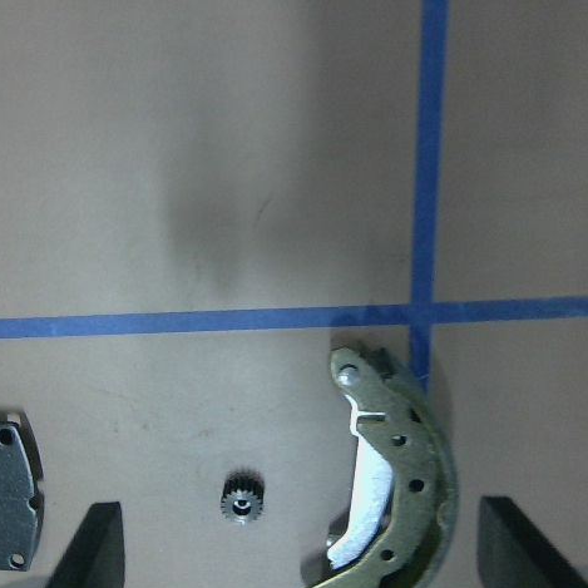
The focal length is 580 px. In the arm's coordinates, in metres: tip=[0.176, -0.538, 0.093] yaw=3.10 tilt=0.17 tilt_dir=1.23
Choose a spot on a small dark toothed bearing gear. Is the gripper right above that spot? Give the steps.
Small dark toothed bearing gear: at (241, 502)
Spot straight below the gripper: (291, 359)
Error right in the image: about -0.025 m
Error up in the image: about -0.075 m
Image right, in the arm's axes = (cos(yaw), sin(yaw)) = (cos(3.10), sin(3.10)) = (-0.999, 0.042)
Image up, in the arm's axes = (-sin(yaw), cos(yaw)) = (-0.042, -0.999)
Move = error right * image right + error up * image up = -0.025 * (-0.999, 0.042) + (-0.075) * (-0.042, -0.999) = (0.028, 0.074) m
New position = tip + move = (0.176, -0.538) + (0.028, 0.074) = (0.204, -0.464) m
Distance to move = sqrt(0.028^2 + 0.074^2) = 0.079 m
Lined up (within 0.02 m)? 0.079 >= 0.02, so no
